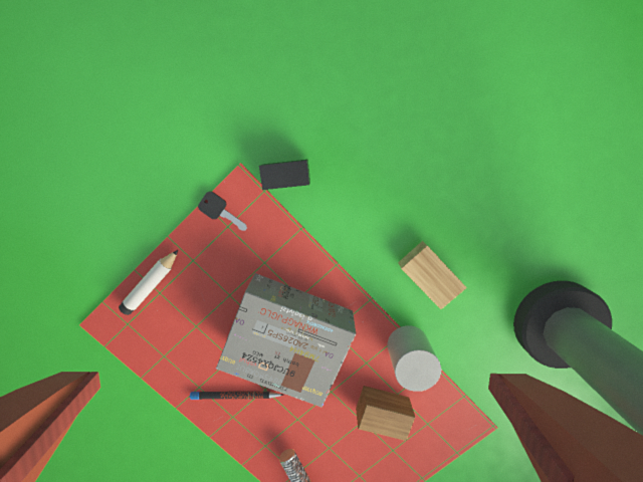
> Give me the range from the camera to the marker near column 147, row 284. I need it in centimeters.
about 41.7 centimeters
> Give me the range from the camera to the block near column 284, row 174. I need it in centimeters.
about 38.1 centimeters
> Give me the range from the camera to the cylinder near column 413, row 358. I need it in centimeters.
about 39.1 centimeters
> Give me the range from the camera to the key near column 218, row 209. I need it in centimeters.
about 41.0 centimeters
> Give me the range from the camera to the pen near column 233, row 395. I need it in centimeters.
about 45.5 centimeters
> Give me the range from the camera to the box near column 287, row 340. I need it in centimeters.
about 38.6 centimeters
